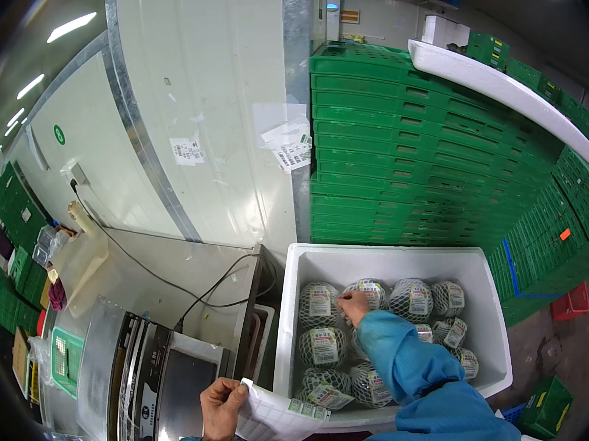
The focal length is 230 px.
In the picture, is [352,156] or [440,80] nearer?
[440,80]

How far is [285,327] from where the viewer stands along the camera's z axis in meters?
0.401

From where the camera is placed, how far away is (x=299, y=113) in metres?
0.365

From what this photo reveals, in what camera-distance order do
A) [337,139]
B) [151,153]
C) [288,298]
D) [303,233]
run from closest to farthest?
[337,139] → [288,298] → [151,153] → [303,233]

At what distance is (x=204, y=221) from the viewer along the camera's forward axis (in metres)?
0.679

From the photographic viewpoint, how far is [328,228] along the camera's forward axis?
54.3cm

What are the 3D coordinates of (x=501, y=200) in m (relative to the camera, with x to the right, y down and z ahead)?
(0.497, -0.048, 0.369)

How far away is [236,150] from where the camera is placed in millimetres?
451

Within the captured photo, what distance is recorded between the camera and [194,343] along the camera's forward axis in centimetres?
46.3

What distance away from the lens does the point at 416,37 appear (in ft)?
10.469

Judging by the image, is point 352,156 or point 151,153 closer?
point 352,156

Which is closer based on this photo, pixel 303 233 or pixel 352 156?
pixel 352 156

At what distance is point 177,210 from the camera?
65.6cm

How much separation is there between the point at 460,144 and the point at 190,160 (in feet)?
1.911

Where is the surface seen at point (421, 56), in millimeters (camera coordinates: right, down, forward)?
(168, -226, 209)

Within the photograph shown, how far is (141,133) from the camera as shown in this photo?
43.6 cm

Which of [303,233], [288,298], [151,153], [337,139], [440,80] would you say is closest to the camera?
[440,80]

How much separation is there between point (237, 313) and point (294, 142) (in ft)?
1.531

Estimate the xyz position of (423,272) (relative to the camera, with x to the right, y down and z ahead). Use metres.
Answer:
(0.370, 0.153, 0.562)

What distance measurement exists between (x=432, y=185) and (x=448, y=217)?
0.122 meters

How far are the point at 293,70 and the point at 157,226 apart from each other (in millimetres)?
756

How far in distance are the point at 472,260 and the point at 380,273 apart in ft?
0.917

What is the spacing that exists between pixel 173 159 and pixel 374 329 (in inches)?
23.44
